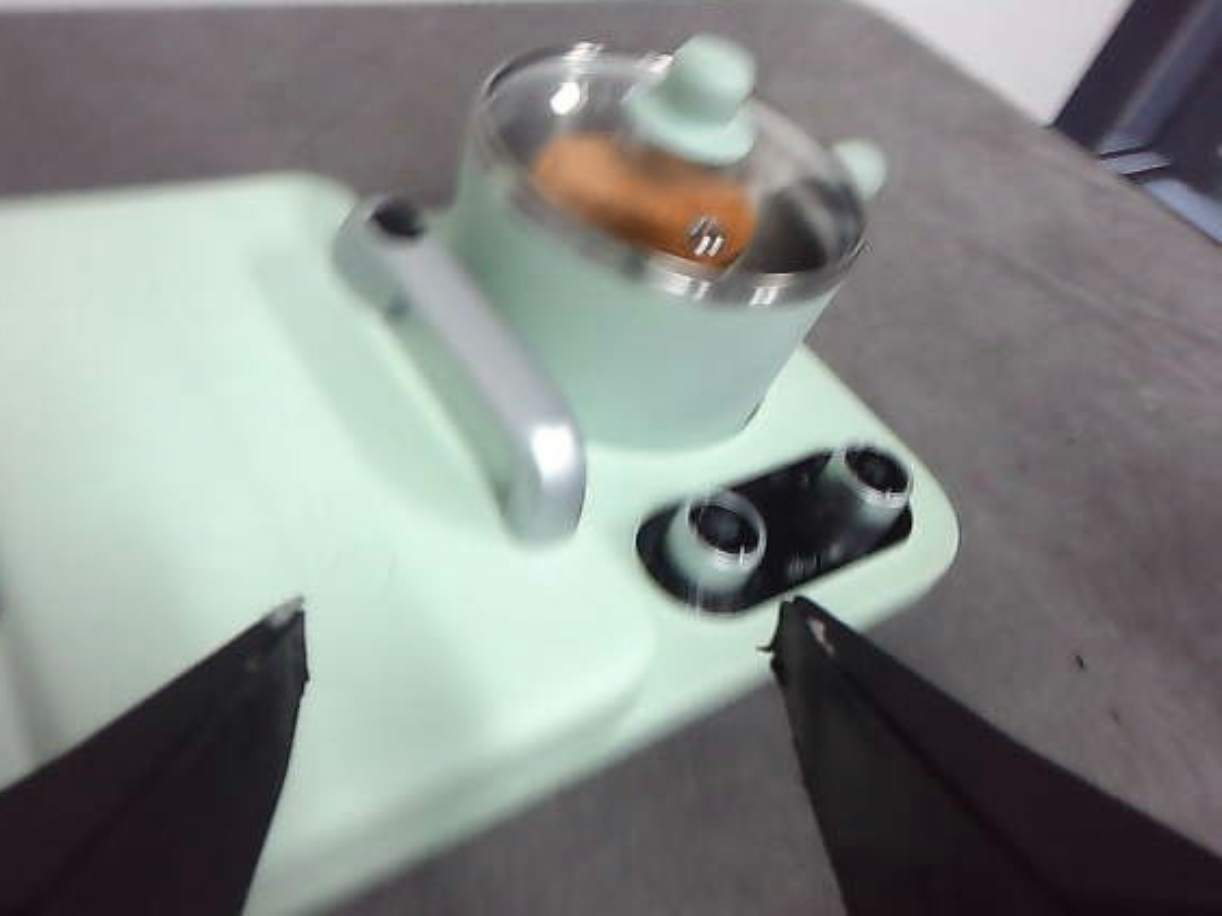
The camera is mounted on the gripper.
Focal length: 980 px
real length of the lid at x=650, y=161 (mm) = 155
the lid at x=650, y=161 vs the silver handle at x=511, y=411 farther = lid
